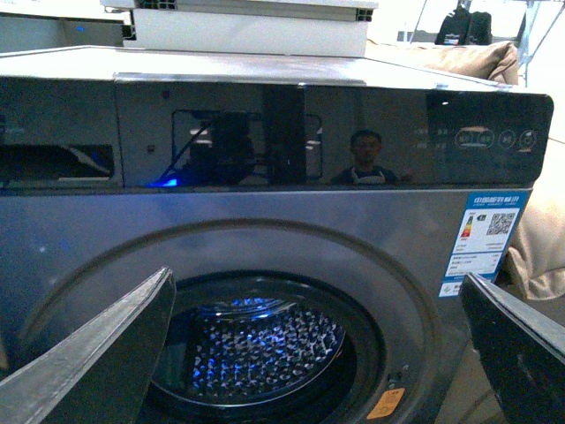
[request] How far does the point at column 151, row 184 lie from the point of view of this shot?
[reply] about 28.1 centimetres
[request] How far does the point at column 177, row 244 lie from the point of view of this shot?
[reply] about 31.2 centimetres
[request] How far does the point at column 354, row 225 lie from the point of view of this shot?
[reply] about 32.5 centimetres
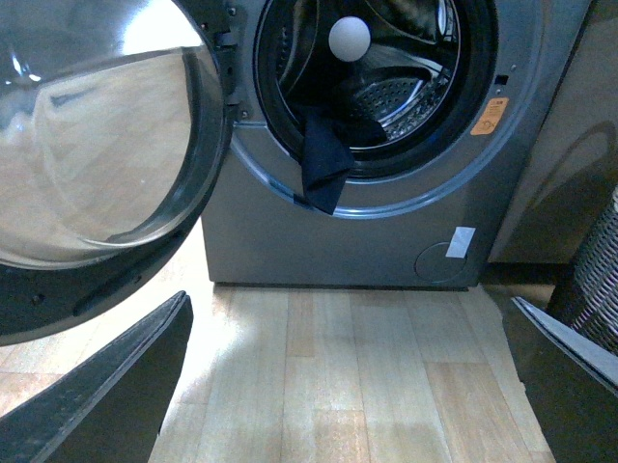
[request] How far does the point at column 340, row 338 lie from the point of view of this shot?
[reply] about 80.4 centimetres
[request] How far does the point at column 568, row 45 lie from the point of view of this shot?
[reply] about 58.3 centimetres
[request] How far does the point at column 391, row 189 lie from the point of view of this shot?
[reply] about 74.9 centimetres
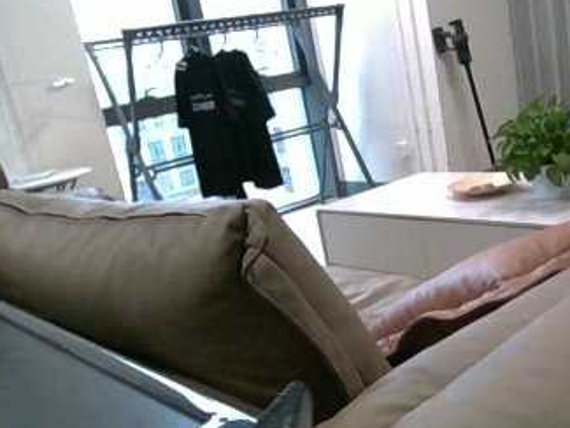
[request] How far does the beige sofa at column 516, row 378 lie from the point of view of this shot?
[reply] about 58.7 centimetres
[request] How far does the point at column 99, row 278 lie from the point of view of this shot?
[reply] about 88.2 centimetres
[request] How far does the point at column 125, row 392 lie from the point of view of this shot?
[reply] about 43.2 centimetres
